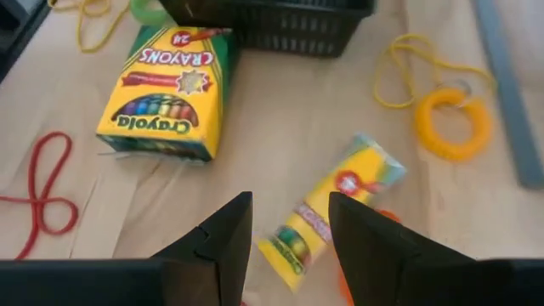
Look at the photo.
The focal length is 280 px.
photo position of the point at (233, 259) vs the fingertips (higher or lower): Lower.
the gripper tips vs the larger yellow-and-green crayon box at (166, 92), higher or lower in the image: Lower.
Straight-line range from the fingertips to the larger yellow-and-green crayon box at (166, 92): 5 inches.
